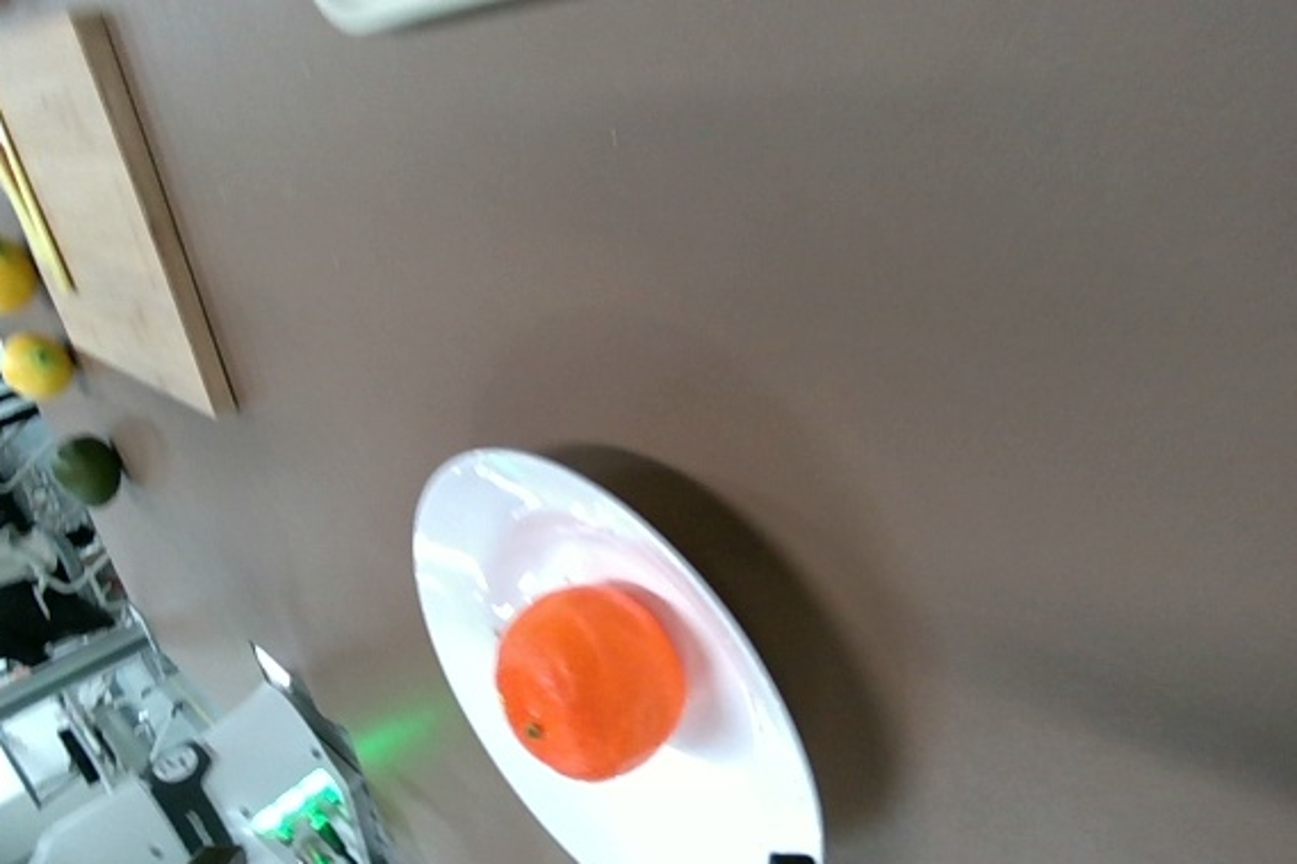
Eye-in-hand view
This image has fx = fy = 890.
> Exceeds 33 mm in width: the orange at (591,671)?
Yes.
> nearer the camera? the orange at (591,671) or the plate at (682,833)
The orange.
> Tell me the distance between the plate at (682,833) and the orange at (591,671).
9.8 cm.
